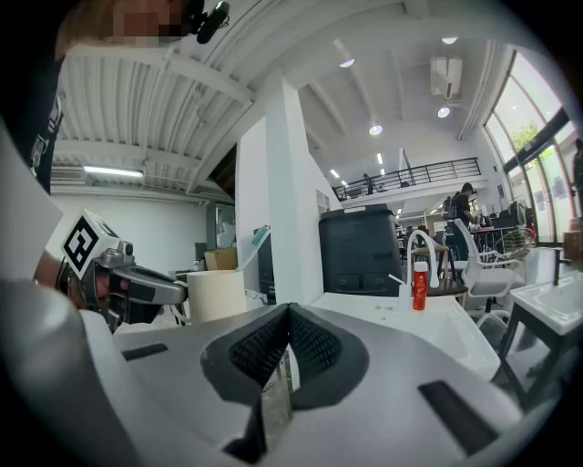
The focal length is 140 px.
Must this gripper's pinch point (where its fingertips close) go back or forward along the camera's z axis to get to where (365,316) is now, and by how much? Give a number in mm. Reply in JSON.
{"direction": "forward", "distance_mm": 418}

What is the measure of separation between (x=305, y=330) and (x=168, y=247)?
4.150 m

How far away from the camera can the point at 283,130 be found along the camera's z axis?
0.775m

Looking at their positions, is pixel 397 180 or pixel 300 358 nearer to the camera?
pixel 300 358

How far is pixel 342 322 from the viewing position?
6.9 cm

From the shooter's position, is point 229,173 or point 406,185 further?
point 406,185

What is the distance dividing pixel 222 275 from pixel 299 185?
705 mm

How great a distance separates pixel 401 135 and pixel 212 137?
6.156 meters

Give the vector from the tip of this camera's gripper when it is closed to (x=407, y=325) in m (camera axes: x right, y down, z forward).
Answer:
(0.458, 0.299, 0.272)

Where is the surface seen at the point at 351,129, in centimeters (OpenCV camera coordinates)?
(217.5, -383.7, 404.6)

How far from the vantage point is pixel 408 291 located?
1.508 feet

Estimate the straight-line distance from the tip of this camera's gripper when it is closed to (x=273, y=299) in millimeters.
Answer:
1279

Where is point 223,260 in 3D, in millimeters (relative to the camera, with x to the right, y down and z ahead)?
(-769, 294, 1457)

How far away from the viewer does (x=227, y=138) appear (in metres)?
1.570

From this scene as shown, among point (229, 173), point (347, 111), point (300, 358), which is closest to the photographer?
point (300, 358)

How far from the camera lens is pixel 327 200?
300.9 centimetres

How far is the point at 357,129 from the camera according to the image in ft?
13.239

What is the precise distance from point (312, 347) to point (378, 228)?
889mm

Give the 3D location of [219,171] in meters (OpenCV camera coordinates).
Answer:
(-1.430, -1.240, 2.403)

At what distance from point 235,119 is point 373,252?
1988 millimetres

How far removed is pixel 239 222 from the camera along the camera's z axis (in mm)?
1510

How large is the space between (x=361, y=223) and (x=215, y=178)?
115.38 inches

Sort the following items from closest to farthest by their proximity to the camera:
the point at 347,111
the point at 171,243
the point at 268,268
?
the point at 268,268 < the point at 171,243 < the point at 347,111

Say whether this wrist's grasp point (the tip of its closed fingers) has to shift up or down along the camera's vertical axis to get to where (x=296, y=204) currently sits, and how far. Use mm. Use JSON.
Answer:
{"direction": "up", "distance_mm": 212}

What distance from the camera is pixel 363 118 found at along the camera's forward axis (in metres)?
3.580

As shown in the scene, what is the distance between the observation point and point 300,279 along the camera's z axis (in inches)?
27.29

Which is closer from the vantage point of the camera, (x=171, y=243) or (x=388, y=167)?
(x=171, y=243)
